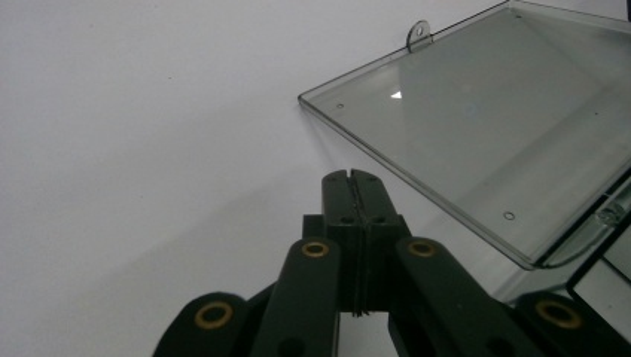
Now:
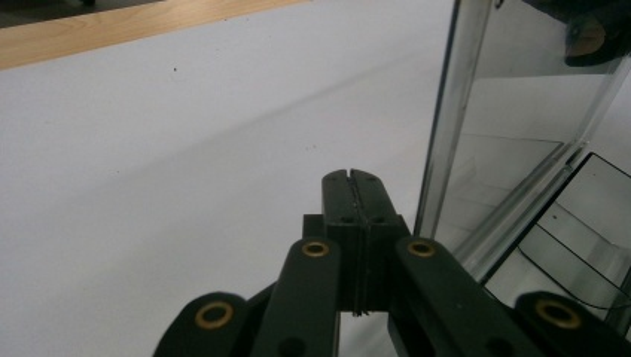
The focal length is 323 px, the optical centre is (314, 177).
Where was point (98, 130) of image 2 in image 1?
[145, 35]
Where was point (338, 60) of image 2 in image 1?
out of view
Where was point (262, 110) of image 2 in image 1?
[326, 18]
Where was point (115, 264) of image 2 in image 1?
[171, 173]
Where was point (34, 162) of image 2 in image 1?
[80, 67]
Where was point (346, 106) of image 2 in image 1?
[422, 16]
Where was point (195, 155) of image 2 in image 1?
[253, 63]
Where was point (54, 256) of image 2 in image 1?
[105, 162]
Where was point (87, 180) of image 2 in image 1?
[135, 86]
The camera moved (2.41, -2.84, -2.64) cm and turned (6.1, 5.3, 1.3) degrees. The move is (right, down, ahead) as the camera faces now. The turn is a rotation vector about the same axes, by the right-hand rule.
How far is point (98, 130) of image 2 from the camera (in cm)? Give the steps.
Same point in image 1: (145, 35)
Lens distortion: small
Without the rotation = (145, 35) rotated by (-6.1, -5.3, -1.3) degrees = (110, 72)
Shift in y = 72 − 130 = -58 px
Pixels from centre = 72 − 177 = -105 px
Depth = (focal length × move down − pixels from centre × move ahead) ÷ shift = (323 × (-2.84) − (-105) × (-2.64)) ÷ (-58) = (-917.32 − 277.2) ÷ (-58) = -1194.52 ÷ (-58) = 20.6 cm
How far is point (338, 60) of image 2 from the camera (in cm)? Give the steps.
Same point in image 1: out of view, so can't triangulate
Depth by eye ≈ 29.1 cm
